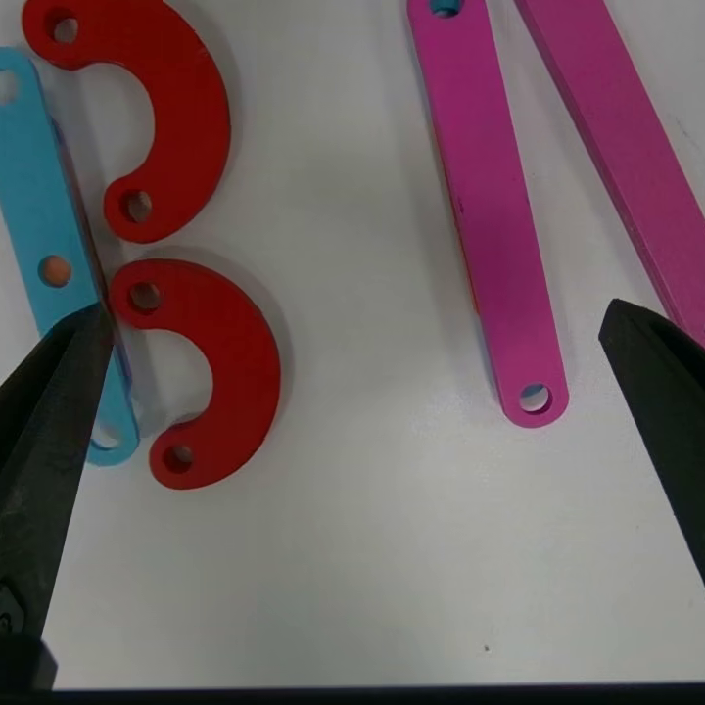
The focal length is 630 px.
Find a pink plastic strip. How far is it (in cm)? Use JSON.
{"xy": [473, 128], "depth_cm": 17.4}
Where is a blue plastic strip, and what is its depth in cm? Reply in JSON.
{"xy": [21, 145], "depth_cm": 17.3}
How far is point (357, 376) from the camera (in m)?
0.198
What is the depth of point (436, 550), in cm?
21.0
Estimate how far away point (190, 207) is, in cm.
18.1
